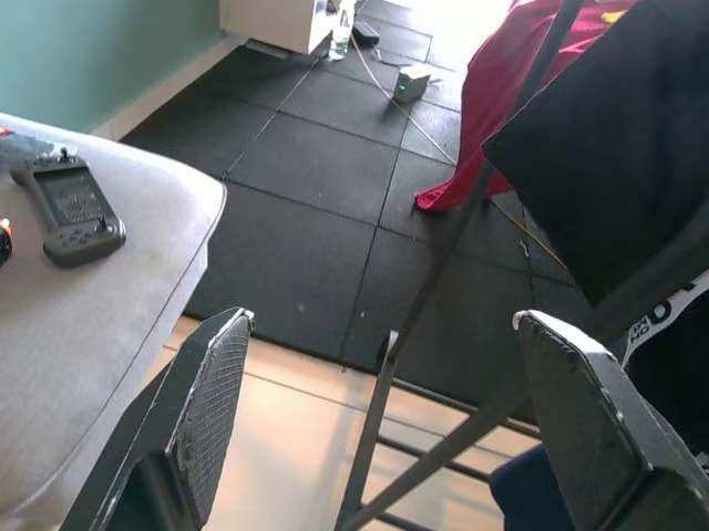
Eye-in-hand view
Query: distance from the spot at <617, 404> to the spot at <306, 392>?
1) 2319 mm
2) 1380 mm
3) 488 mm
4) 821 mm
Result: 4)
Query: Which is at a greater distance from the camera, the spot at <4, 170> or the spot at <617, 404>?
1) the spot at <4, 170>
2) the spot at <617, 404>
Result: 1)
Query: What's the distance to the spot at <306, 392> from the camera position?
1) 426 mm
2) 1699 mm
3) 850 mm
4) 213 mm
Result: 3)
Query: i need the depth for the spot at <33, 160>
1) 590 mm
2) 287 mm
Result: 1)
